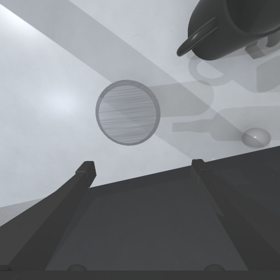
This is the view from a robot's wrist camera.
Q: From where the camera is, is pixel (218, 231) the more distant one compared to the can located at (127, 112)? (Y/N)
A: Y
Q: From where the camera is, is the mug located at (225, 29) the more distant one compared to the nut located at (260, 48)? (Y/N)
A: N
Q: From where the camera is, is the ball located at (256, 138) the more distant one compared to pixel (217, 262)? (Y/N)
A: N
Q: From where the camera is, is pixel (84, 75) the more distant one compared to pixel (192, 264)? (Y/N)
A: N
